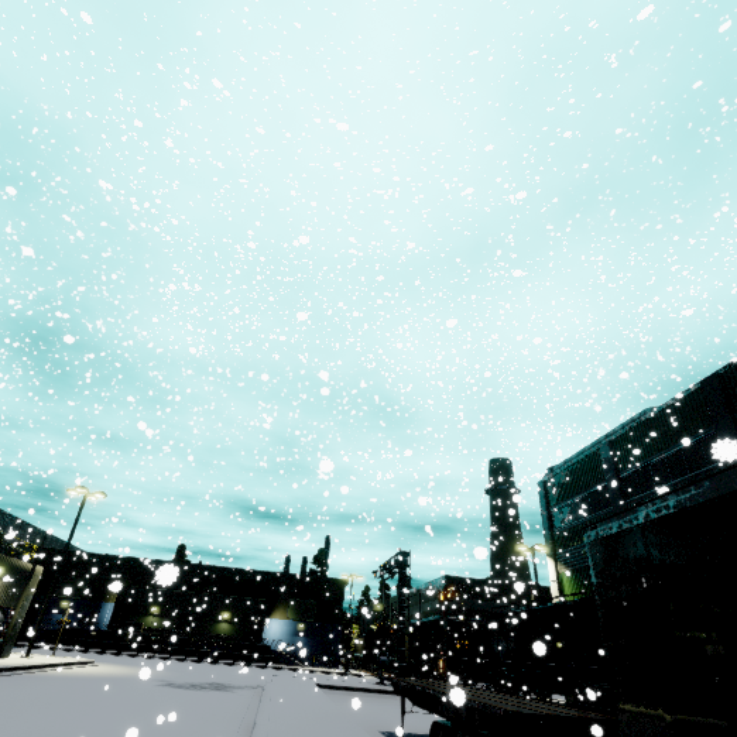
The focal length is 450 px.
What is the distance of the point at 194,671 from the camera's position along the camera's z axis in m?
30.0

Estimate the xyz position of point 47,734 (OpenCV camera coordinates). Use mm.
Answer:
(-6818, 7827, 8647)

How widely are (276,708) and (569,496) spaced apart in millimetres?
25545

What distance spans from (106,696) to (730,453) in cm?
1982

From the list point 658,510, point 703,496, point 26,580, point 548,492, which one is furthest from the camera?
point 548,492

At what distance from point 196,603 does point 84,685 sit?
36.2m

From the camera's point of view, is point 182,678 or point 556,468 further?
point 556,468

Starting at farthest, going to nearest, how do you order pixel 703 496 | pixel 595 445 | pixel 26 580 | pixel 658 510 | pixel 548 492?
pixel 548 492, pixel 595 445, pixel 26 580, pixel 658 510, pixel 703 496

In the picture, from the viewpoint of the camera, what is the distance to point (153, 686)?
61.4ft

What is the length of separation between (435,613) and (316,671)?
18.5 metres

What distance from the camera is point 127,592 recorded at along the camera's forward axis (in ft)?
159

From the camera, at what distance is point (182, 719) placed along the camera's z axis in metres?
11.8

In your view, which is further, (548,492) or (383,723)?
(548,492)

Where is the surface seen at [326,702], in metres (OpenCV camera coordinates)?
(-1.65, 13.21, 16.65)

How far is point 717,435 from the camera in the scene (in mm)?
21869

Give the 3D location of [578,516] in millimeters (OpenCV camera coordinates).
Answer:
(14437, 10491, 31318)

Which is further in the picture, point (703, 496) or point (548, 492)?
point (548, 492)

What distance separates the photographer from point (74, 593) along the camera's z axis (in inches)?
2136

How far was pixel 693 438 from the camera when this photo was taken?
2336cm

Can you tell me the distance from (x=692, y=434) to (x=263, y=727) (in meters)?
23.7

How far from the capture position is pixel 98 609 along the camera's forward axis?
5374cm

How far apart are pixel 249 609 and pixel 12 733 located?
4692 centimetres

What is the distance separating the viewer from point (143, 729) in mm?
10076
